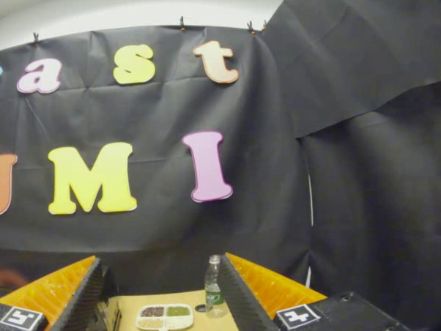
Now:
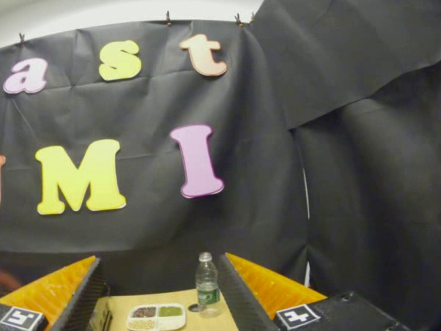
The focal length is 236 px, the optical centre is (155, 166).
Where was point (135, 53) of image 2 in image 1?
[150, 58]
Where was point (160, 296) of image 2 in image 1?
[168, 297]
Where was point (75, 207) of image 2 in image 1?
[87, 208]
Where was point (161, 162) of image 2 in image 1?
[172, 167]
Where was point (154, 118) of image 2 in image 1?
[166, 123]
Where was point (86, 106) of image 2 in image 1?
[99, 108]
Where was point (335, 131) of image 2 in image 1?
[341, 141]
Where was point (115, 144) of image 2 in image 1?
[128, 147]
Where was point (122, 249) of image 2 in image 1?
[132, 250]
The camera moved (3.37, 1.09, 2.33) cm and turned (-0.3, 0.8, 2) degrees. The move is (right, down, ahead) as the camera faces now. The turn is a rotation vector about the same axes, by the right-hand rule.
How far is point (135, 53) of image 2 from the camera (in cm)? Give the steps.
In image 1: (150, 58)
Lens distortion: too large to triangulate
Estimated depth ~ 101.6 cm
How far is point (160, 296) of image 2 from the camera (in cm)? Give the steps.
In image 1: (168, 297)
Lens distortion: too large to triangulate
Estimated depth ~ 69.2 cm
